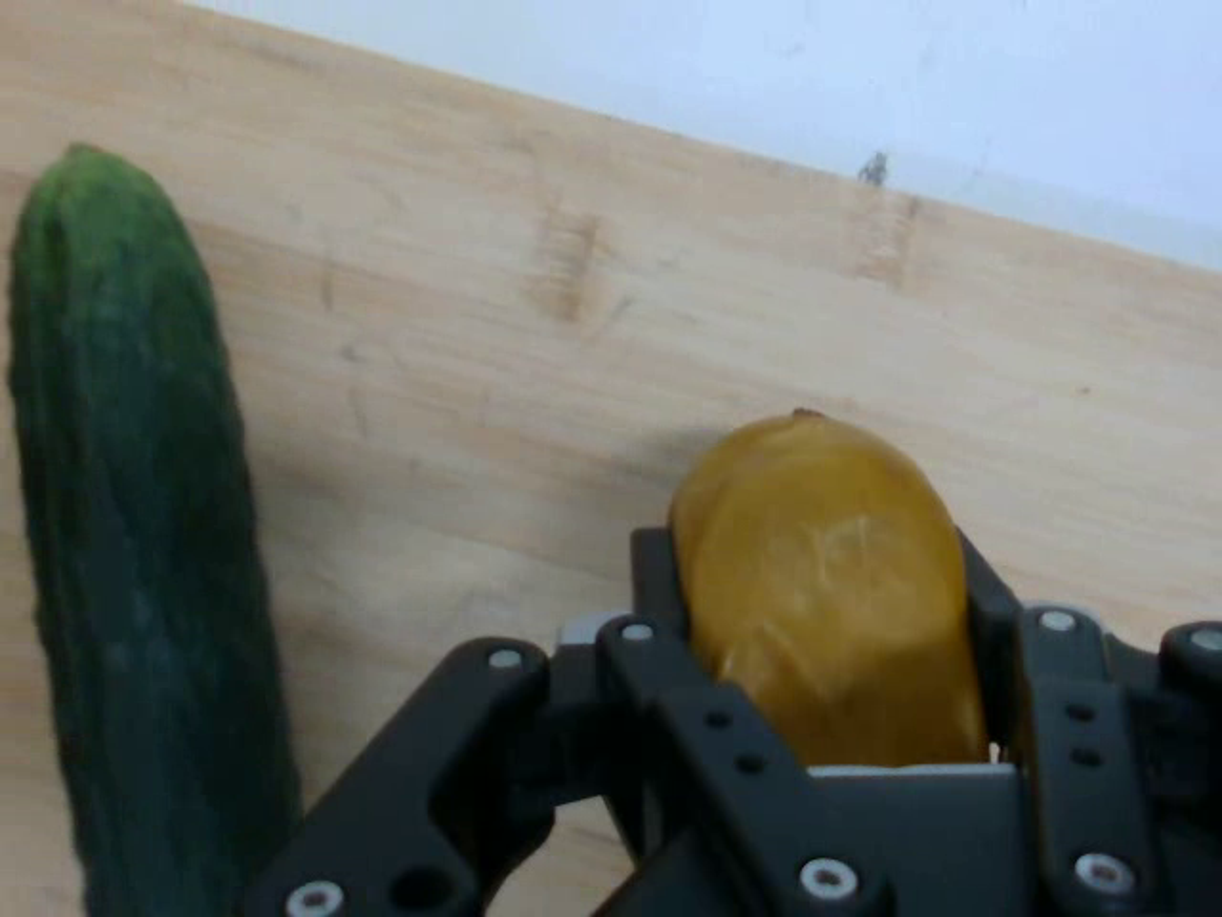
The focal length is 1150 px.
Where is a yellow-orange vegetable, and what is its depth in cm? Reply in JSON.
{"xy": [823, 572], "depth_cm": 15.7}
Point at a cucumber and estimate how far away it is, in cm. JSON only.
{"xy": [136, 518], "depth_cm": 18.5}
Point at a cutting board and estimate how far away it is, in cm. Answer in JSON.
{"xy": [573, 289], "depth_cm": 21.0}
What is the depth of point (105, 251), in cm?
19.0
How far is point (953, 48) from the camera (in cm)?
22.0
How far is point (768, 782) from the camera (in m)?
0.106
